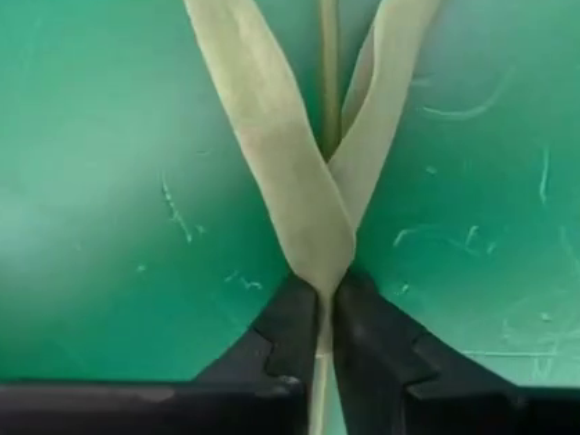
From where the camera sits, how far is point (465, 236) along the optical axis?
100mm

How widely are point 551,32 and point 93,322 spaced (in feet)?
0.397

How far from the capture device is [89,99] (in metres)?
0.097

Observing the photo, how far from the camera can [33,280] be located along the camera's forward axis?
10.9cm

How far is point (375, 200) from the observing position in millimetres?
99

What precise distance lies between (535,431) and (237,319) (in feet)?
0.260

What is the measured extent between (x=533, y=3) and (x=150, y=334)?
11.1cm

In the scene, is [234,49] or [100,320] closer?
[234,49]

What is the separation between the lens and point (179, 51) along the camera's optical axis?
0.307 ft

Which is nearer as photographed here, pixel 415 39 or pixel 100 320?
pixel 415 39

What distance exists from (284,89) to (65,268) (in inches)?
2.70

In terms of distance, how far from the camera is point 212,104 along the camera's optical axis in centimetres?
9.6

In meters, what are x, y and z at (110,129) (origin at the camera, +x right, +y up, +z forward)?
(-0.041, 0.020, 0.099)

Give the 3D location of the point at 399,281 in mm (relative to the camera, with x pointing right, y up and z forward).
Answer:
(25, -15, 103)

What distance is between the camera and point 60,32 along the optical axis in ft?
0.309

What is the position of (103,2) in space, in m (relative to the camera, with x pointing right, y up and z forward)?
(-0.040, 0.046, 0.092)

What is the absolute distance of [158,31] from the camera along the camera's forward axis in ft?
0.304

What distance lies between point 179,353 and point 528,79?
0.100m

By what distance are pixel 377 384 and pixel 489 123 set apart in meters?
0.062

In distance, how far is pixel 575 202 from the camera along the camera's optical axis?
0.317 feet
